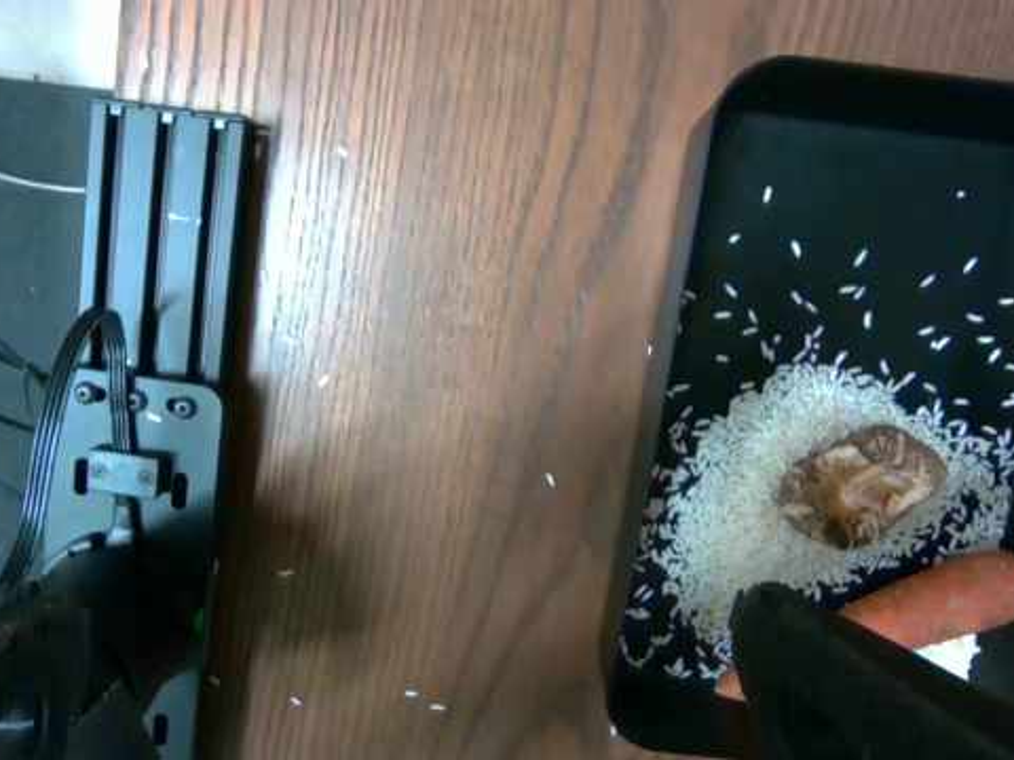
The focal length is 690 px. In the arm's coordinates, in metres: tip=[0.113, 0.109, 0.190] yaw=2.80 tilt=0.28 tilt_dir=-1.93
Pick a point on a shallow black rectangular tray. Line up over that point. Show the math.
Shallow black rectangular tray: at (919, 165)
Going straight down, the gripper lands at: (406, 378)
Gap right in the image ≈ 0.206 m
Gap up in the image ≈ 0.090 m
Image right, in the arm's axes = (cos(yaw), sin(yaw)) = (cos(2.80), sin(2.80)) = (-0.942, 0.335)
Image up, in the arm's axes = (-sin(yaw), cos(yaw)) = (-0.335, -0.942)
Move = gap right × image right + gap up × image up = 0.206 × (-0.942, 0.335) + 0.090 × (-0.335, -0.942) = (-0.224, -0.016) m
Target = tip + move = (0.113, 0.109) + (-0.224, -0.016) = (-0.111, 0.093) m
Length of the move = √((-0.224)² + (-0.016)²) = 0.225 m
Lined up to begin with (within 0.02 m)? 0.225 ≥ 0.02, so no
